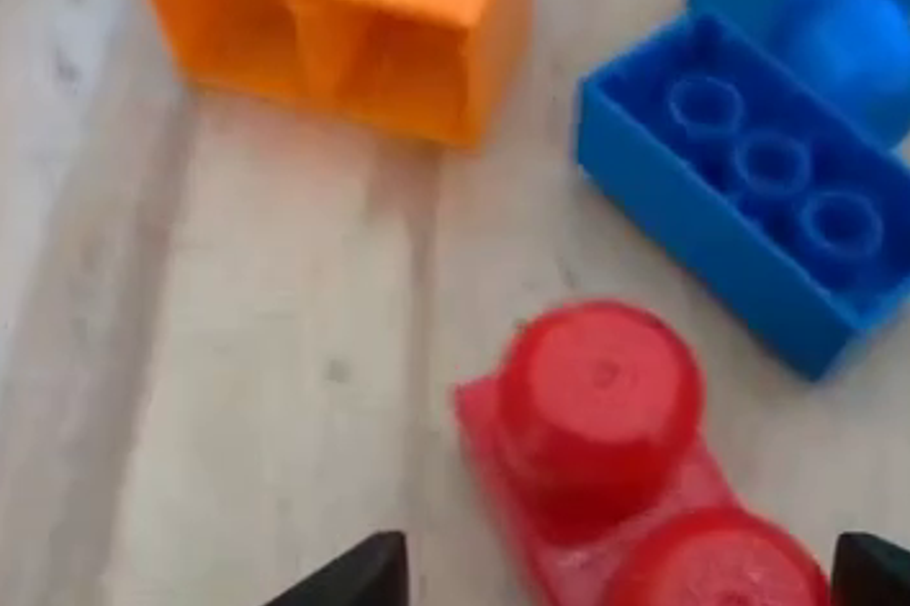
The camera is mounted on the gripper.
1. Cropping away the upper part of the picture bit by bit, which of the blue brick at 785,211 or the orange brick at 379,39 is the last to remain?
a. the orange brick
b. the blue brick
b
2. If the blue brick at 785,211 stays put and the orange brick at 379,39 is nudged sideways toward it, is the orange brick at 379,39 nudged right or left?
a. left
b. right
b
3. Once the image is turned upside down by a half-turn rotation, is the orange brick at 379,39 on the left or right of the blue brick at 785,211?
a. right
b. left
a
